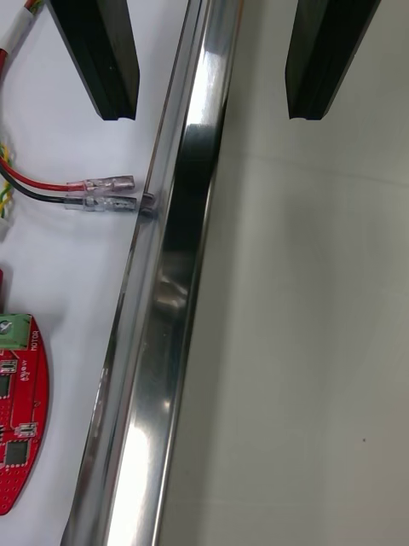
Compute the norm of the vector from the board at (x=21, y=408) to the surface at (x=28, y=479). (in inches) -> The distance is about 0.7in.
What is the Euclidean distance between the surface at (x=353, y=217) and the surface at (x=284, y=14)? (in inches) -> About 4.1in apart.
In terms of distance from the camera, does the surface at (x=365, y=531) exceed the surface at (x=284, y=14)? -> no
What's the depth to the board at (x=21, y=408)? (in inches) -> It's 3.7in away.
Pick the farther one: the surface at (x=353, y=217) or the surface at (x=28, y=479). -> Probably the surface at (x=353, y=217).
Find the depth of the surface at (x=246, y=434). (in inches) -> Estimated at 3.9in.
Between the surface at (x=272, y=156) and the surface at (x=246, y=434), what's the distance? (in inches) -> Best guess: 3.8in.
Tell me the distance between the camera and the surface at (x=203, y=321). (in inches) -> It's roughly 4.2in from the lens.
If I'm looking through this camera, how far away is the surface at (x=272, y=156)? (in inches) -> Around 5.0in.
